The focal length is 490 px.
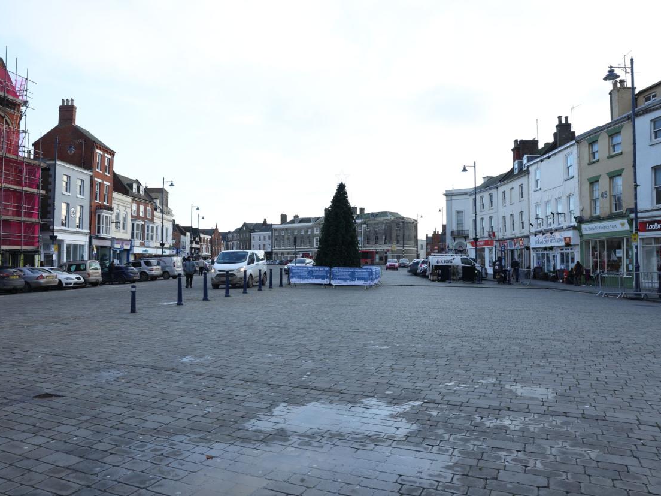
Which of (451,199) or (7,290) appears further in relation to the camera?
(451,199)

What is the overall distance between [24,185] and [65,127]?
15624 mm

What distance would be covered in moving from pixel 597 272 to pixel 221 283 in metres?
21.9

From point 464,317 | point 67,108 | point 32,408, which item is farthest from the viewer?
point 67,108

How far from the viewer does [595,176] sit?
99.2 ft

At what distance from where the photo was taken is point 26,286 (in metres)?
25.4

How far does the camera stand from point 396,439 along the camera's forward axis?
4.30m

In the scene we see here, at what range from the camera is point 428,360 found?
7658 mm

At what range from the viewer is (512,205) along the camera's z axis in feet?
152

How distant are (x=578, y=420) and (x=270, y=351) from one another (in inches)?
190

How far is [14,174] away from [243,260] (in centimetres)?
2041

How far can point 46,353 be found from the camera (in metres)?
7.90

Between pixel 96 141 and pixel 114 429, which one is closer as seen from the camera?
pixel 114 429

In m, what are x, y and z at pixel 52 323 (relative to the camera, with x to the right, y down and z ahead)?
(-6.67, 1.82, 11.58)

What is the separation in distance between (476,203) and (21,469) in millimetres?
54918

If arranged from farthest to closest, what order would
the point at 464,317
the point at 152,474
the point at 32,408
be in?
1. the point at 464,317
2. the point at 32,408
3. the point at 152,474

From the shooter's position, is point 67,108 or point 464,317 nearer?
point 464,317

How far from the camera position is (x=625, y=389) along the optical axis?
6.01 meters

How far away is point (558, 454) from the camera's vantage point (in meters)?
3.98

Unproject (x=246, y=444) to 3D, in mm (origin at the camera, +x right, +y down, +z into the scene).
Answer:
(-710, 1671, 4136)

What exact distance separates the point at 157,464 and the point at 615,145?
31644mm

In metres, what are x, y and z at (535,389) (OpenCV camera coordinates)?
(2.47, 1.71, 5.97)

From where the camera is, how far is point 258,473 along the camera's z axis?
3576 millimetres
